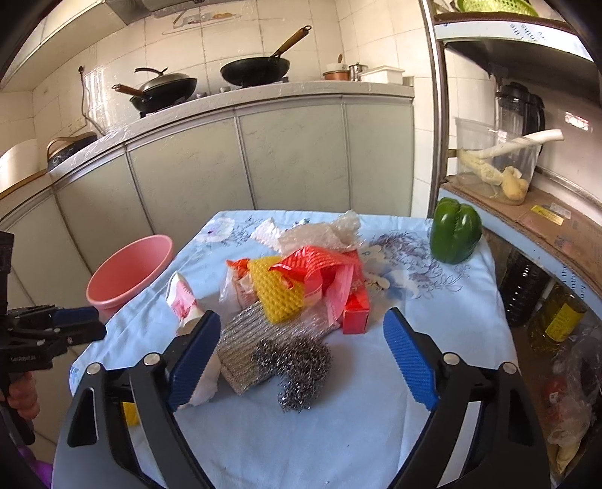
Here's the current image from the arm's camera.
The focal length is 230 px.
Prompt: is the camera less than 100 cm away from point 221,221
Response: Yes.

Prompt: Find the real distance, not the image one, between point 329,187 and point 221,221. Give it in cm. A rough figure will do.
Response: 55 cm.

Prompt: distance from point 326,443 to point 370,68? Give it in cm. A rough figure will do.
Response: 142 cm.

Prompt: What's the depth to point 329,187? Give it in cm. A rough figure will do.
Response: 89 cm.

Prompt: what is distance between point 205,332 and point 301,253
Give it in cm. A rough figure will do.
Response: 15 cm.

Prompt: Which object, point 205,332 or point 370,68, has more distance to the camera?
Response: Point 370,68.

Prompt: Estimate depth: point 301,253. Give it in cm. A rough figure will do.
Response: 23 cm.

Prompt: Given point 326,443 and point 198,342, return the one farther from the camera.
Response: Point 326,443.

